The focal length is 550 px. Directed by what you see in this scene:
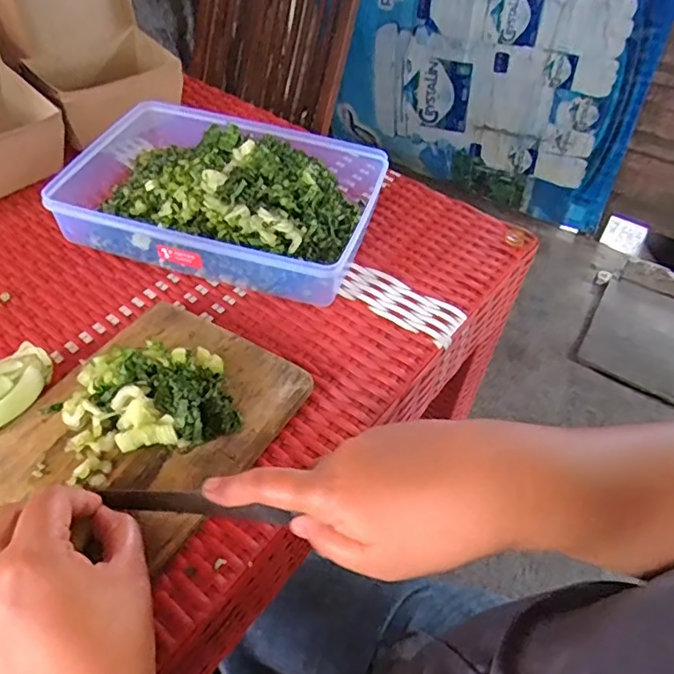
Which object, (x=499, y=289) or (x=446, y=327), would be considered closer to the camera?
(x=446, y=327)

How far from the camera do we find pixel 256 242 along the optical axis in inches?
19.00

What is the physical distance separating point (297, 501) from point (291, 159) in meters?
0.328

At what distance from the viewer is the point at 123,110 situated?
1.923ft

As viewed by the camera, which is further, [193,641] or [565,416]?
[565,416]

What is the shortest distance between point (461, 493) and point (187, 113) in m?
0.487

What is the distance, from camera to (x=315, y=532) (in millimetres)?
297

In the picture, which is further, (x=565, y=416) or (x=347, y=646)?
(x=565, y=416)

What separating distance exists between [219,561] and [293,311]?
215 mm

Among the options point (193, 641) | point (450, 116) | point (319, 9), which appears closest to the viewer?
point (193, 641)

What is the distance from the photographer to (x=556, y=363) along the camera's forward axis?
1422mm

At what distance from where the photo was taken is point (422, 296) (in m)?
0.488

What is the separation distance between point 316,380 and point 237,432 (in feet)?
0.261

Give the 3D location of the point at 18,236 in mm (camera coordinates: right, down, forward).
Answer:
(-294, -93, 510)

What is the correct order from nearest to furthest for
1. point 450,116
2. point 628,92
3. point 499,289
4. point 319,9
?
point 499,289
point 319,9
point 628,92
point 450,116

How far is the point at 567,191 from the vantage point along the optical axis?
1.700m

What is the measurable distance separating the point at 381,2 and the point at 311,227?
127.7 cm

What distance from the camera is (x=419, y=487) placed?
267 millimetres

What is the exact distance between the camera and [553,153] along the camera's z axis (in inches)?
64.56

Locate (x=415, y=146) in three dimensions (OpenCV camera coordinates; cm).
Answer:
(25.3, -61.2, 177.5)

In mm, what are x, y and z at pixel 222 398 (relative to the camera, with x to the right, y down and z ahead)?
(-80, 42, 384)

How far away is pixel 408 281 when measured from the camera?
50.5 centimetres

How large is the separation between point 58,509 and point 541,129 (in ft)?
5.474
